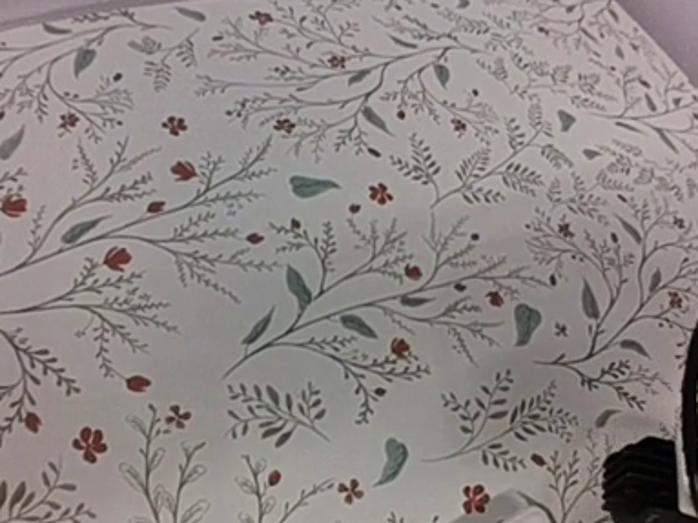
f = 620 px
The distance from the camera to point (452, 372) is 0.346 m.
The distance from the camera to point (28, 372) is 0.280 m.
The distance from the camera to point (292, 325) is 0.335 m.
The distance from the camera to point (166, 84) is 0.409 m.
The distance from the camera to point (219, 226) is 0.357 m.
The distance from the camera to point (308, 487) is 0.288 m.
